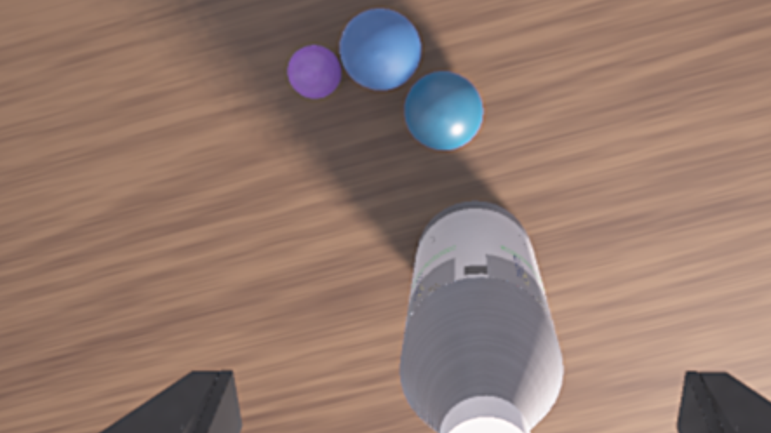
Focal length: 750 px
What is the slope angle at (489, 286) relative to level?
90 degrees
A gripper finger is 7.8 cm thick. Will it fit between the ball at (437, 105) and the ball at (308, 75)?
No
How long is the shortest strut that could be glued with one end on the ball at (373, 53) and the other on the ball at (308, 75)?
0.4 cm
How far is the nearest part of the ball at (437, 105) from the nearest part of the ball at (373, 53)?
0.4 cm
